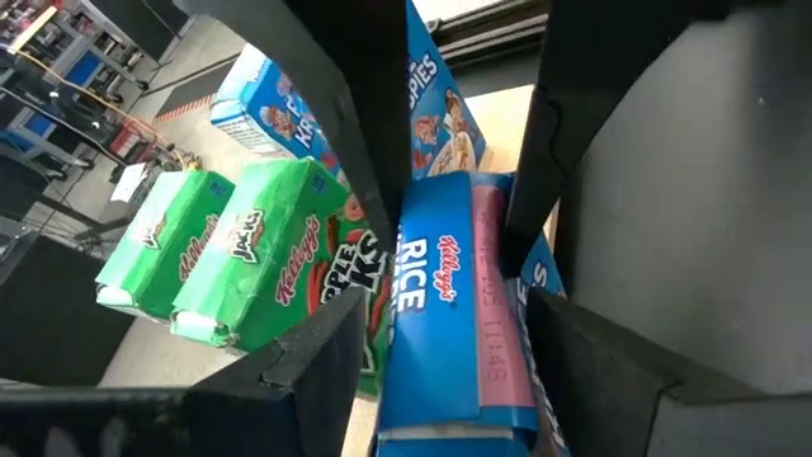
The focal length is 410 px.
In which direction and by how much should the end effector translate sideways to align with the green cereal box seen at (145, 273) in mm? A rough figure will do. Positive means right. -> -127
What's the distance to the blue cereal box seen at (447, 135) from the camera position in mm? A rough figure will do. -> 244
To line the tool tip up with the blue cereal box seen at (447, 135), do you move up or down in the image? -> up
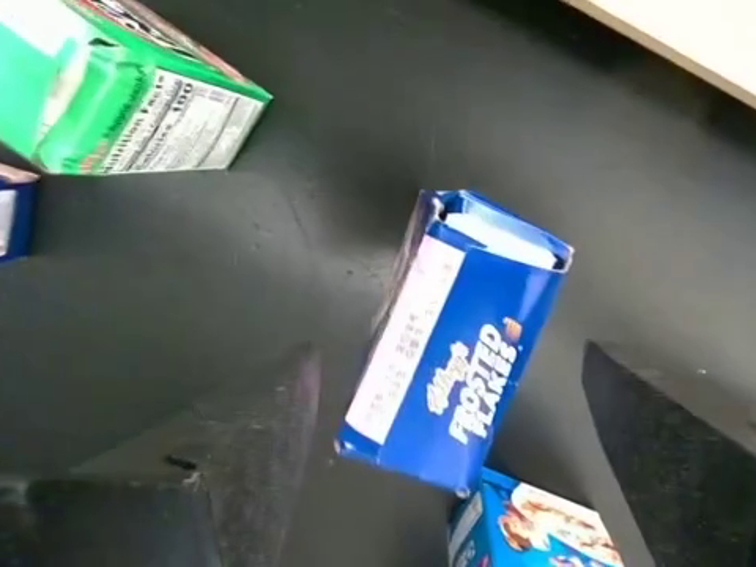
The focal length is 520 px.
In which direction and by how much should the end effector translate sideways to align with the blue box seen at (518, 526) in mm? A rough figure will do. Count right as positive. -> 37
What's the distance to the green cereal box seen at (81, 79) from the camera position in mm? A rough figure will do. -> 122
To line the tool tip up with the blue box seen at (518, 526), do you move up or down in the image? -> down
